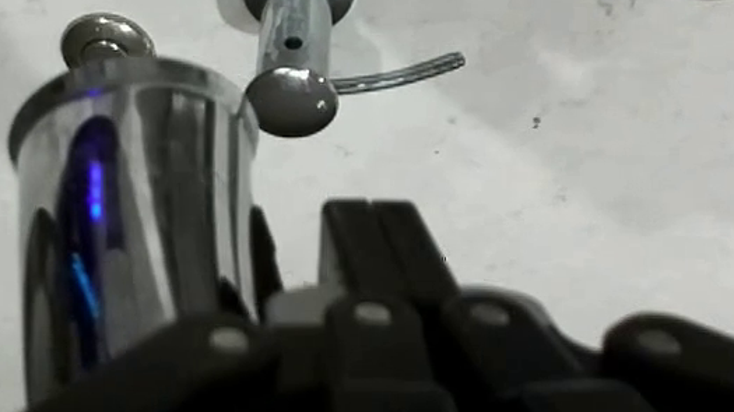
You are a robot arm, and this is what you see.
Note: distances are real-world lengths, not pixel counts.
the spot at (x=536, y=27) to the spot at (x=639, y=196) straight line = 0.13 m
line length the spot at (x=336, y=69) to the spot at (x=466, y=162) = 0.09 m
the spot at (x=436, y=239)/the spot at (x=134, y=27) farther from lens = The spot at (x=436, y=239)
distance from camera to the spot at (x=466, y=162) = 0.56 m
the spot at (x=548, y=106) camera depth = 0.53 m
